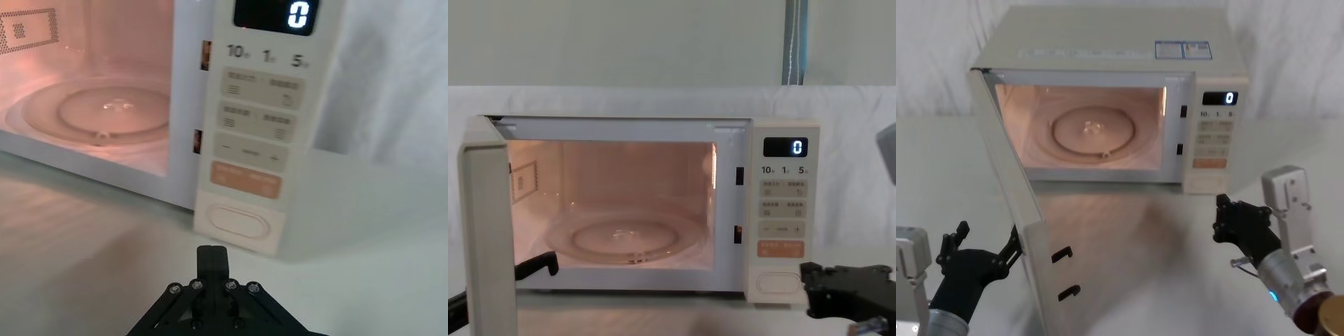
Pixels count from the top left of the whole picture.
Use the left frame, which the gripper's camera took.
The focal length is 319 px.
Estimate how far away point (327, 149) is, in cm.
58.6
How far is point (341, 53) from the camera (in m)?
0.511
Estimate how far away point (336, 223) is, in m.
0.359
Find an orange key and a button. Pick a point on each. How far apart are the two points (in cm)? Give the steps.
Orange key: pixel (245, 180), depth ~ 26.4 cm
Button: pixel (238, 221), depth ~ 28.7 cm
Difference across the image ~ 4.0 cm
Depth difference = 28.7 - 26.4 = 2.3 cm
Total distance = sqrt(difference across the image**2 + depth difference**2) = sqrt(4.0**2 + 2.3**2) = 4.6 cm
